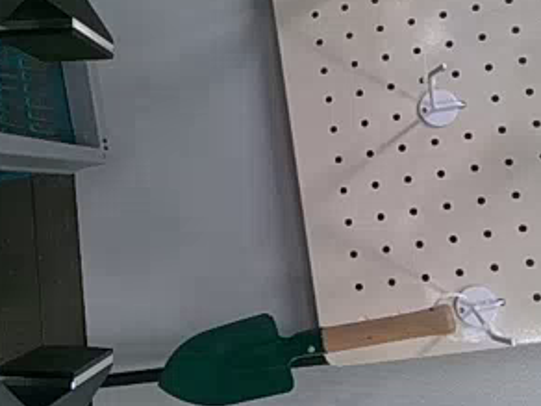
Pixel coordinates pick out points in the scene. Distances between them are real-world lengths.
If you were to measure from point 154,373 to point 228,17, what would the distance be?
379mm

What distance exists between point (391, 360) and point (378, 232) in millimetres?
111

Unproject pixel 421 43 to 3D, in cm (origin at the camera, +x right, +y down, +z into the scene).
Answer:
(13.8, -14.6, 35.4)

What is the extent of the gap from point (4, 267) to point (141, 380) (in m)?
0.178

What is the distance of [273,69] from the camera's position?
421mm

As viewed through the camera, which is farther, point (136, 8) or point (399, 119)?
point (136, 8)

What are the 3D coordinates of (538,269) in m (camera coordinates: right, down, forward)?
(0.222, 0.055, 0.311)

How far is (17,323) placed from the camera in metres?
0.425

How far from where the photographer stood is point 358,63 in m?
0.367

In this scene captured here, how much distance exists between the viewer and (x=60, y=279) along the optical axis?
0.453 metres

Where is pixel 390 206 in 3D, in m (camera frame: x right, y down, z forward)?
(0.106, 0.003, 0.347)

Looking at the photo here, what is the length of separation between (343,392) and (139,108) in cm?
36.4

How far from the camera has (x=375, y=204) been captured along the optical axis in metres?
0.351

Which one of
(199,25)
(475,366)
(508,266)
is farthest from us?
(199,25)

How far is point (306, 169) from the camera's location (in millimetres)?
371

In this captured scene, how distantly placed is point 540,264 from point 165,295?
0.354m

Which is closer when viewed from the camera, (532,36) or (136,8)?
(532,36)

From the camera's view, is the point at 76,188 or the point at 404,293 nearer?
the point at 404,293

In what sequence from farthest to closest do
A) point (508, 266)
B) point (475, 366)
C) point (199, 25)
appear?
point (199, 25) > point (475, 366) > point (508, 266)

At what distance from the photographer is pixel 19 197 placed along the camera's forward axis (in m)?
0.440

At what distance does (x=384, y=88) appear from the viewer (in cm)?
35.9

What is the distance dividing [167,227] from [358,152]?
214 millimetres

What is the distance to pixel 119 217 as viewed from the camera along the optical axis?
17.76 inches
